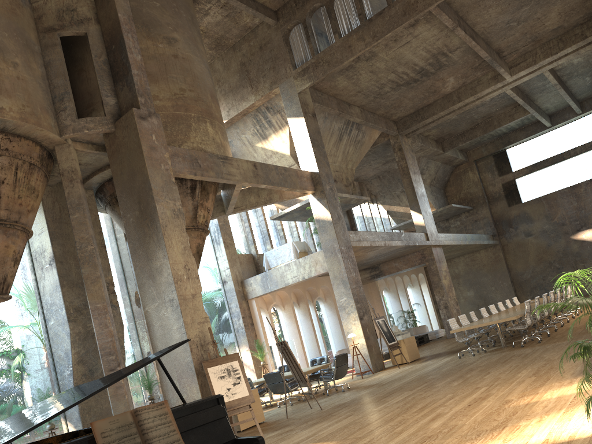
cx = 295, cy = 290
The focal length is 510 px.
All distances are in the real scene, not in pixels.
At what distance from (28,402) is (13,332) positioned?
20.5ft

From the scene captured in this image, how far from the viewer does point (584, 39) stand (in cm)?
1714

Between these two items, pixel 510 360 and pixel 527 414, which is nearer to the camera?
pixel 527 414

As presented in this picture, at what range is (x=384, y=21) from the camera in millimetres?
13684

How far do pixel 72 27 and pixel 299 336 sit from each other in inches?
494

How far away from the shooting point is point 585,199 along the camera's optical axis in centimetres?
2572

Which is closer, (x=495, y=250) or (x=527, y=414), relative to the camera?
(x=527, y=414)

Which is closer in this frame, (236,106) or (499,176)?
(236,106)

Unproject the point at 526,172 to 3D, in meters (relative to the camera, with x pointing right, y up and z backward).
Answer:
(12.39, 6.35, -27.31)

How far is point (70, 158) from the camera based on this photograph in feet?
32.6

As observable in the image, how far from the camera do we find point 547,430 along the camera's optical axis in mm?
4957

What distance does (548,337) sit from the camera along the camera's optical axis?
492 inches

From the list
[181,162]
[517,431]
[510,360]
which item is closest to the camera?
[517,431]

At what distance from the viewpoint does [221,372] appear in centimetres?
896

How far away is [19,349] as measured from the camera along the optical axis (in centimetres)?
4336

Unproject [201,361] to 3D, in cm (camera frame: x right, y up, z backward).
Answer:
(-172, -128, -925)

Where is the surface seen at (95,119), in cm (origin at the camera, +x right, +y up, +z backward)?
(-387, 331, -981)

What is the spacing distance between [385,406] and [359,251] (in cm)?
912

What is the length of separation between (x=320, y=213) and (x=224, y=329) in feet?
149

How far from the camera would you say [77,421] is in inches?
444

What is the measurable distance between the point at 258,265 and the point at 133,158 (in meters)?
9.66

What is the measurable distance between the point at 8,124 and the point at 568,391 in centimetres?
966

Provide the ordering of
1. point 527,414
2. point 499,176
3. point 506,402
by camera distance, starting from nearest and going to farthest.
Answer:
1. point 527,414
2. point 506,402
3. point 499,176
